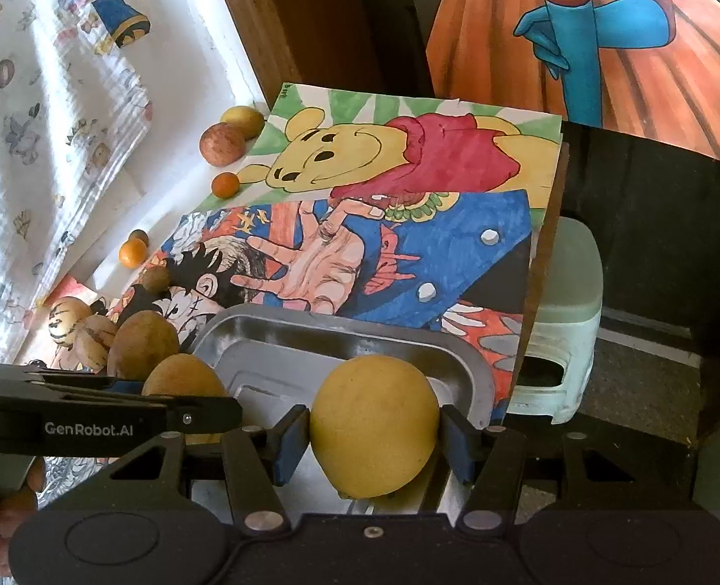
From the camera, how far is the spot at (362, 257)? Give it in inches. Format: JSON
Answer: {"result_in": 9.9}
The spot at (321, 233) or the spot at (398, 354), which one's closer? Format: JSON
Answer: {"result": "spot at (398, 354)"}
Give me the depth of the spot at (668, 465). Give it in inches. Format: JSON
Answer: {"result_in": 21.5}
Find the depth of the spot at (250, 355). Give it in inches. Format: JSON
Answer: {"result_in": 9.4}
need distance the spot at (321, 233) to the spot at (398, 354)
Give it in inches. Format: JSON
Answer: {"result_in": 4.8}
